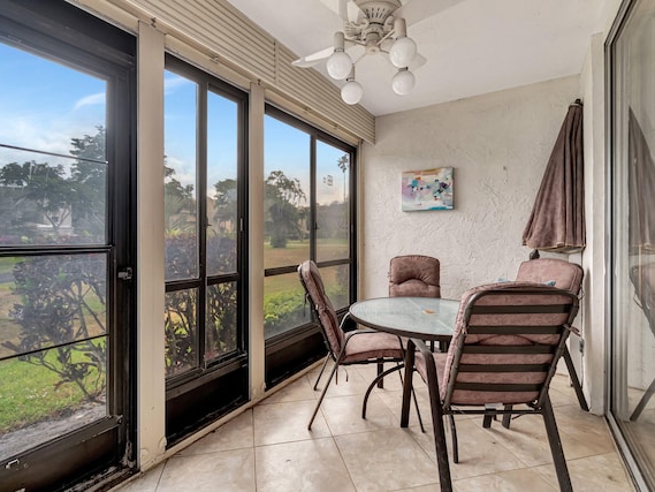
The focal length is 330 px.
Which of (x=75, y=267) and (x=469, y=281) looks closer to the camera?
(x=75, y=267)

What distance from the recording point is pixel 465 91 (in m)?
3.26

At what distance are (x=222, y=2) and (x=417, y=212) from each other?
101 inches

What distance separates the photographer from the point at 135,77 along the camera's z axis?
66.3 inches

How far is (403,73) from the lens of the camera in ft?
5.84

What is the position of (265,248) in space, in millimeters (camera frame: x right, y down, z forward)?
(-510, 19, 2703)

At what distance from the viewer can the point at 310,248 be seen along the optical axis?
3299mm

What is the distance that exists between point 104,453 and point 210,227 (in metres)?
1.32

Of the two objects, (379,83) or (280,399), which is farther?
(379,83)

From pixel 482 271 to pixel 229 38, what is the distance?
2.95 meters

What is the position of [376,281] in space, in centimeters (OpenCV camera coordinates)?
(57, 42, 392)

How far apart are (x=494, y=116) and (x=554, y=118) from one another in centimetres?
49

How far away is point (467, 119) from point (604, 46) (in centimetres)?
123

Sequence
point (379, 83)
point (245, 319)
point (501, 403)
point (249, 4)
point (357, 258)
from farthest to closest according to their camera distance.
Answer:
point (357, 258), point (379, 83), point (245, 319), point (249, 4), point (501, 403)

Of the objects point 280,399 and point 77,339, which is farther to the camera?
point 280,399

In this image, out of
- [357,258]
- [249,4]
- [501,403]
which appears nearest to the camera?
[501,403]

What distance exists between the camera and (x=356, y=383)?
278 centimetres

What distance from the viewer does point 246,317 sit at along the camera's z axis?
2401 mm

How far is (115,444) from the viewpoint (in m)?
1.66

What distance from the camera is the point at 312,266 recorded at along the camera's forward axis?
7.04 ft

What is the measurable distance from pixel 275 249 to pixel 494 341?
1.90 metres

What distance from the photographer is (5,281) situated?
4.28 feet

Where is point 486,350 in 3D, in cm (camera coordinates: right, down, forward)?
(64, 42, 137)
